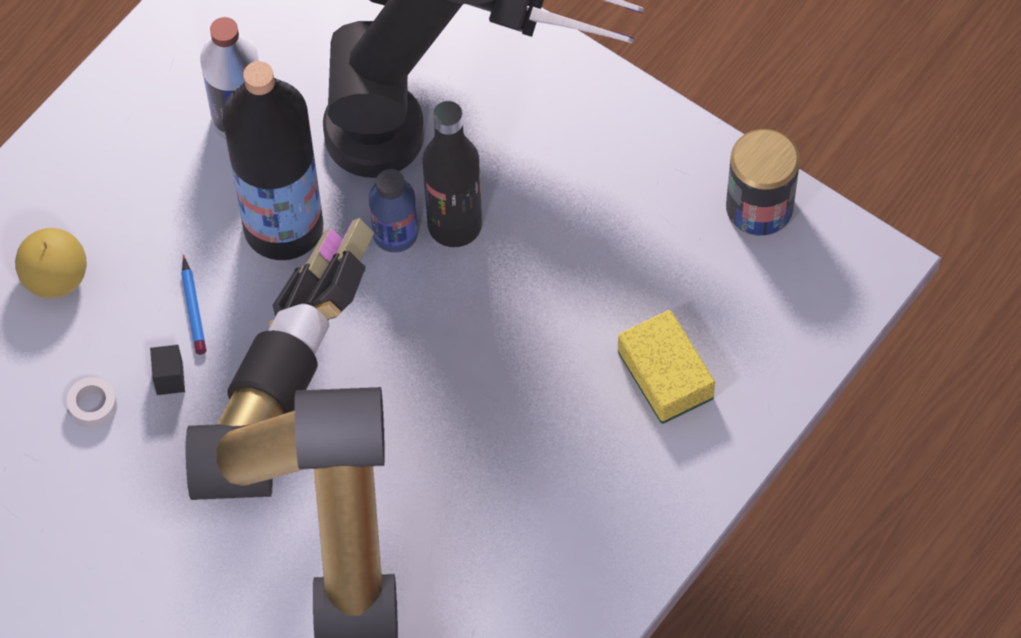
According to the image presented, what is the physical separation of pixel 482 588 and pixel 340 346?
0.32 meters

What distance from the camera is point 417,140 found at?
3.35m

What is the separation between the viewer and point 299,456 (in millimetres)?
2750

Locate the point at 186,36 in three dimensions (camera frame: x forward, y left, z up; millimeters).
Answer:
(3456, 366, 319)

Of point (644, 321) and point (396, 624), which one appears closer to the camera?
point (396, 624)

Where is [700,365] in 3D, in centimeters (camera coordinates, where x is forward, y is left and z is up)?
(321.0, -20.0, -4.9)

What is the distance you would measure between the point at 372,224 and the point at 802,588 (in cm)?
86.6

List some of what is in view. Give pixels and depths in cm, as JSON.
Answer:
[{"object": "sponge", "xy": [666, 366], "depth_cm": 321.0}, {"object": "can", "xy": [762, 182], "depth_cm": 323.1}]

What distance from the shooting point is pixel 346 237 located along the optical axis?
3089 millimetres

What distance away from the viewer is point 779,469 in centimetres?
322.0

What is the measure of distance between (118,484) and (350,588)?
433 mm

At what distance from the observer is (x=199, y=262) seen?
3321 mm

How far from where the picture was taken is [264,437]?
9.315 ft

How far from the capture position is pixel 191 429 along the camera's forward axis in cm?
293.4

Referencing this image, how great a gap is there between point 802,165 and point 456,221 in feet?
3.16

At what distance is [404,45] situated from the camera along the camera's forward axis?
10.396 ft

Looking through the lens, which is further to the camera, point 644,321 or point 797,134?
point 797,134

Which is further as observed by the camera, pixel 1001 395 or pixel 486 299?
pixel 1001 395
